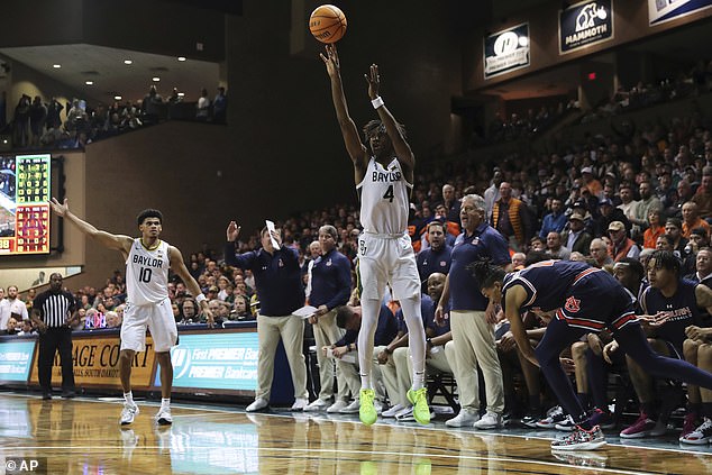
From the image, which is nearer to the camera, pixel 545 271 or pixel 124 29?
pixel 545 271

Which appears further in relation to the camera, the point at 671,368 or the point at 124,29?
the point at 124,29

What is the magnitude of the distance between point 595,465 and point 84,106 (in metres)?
21.0

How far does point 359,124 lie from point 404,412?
17.2 meters

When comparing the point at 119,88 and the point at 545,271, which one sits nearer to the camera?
the point at 545,271

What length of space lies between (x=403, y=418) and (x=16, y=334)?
1062 centimetres

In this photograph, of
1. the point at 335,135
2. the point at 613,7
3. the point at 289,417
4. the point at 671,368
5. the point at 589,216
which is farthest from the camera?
the point at 335,135

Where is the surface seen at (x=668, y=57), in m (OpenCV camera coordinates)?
(8.39, -4.82, 23.45)

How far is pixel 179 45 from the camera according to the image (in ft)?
80.3

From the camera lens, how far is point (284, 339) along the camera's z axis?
1026 centimetres

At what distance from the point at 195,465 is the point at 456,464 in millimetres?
1681

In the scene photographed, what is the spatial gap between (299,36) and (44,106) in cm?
719

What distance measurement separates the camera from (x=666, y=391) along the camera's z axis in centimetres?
723

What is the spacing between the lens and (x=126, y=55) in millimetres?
24500

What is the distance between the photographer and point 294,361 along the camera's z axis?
10.3 meters

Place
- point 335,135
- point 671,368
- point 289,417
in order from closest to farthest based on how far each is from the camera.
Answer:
point 671,368 → point 289,417 → point 335,135

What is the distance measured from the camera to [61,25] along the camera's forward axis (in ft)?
76.9

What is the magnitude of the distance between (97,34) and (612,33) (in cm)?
1341

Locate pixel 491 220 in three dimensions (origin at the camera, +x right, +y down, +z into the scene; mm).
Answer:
(2176, -271, 14055)

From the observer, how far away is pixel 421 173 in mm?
23906

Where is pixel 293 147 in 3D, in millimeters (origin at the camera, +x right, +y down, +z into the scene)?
(-1814, -2614, 25438)

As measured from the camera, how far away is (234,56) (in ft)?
81.2

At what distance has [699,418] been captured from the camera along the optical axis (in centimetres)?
668
